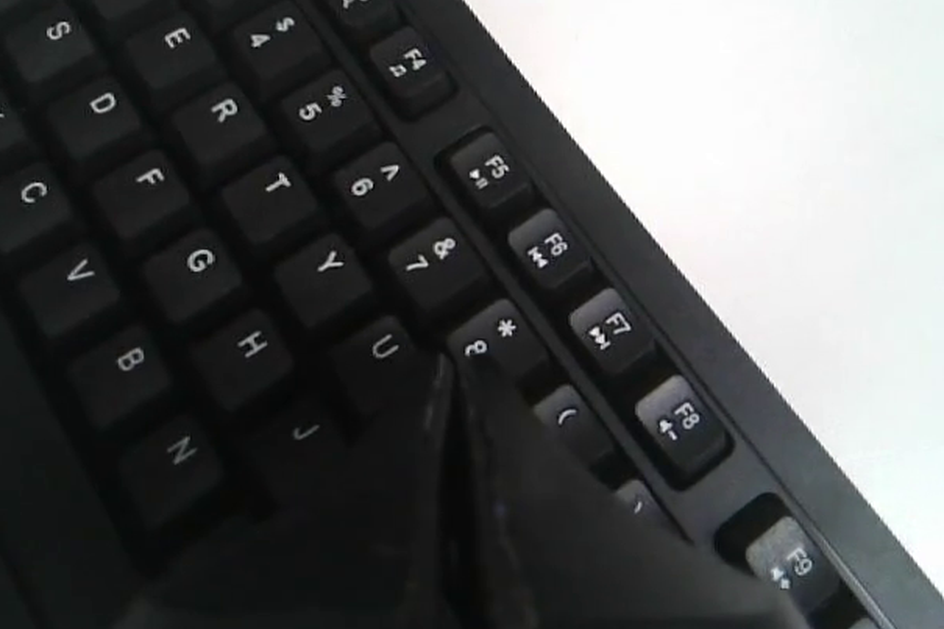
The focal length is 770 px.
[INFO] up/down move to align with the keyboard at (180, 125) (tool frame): 4.0cm up.
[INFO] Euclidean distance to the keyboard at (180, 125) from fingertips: 8.2cm.
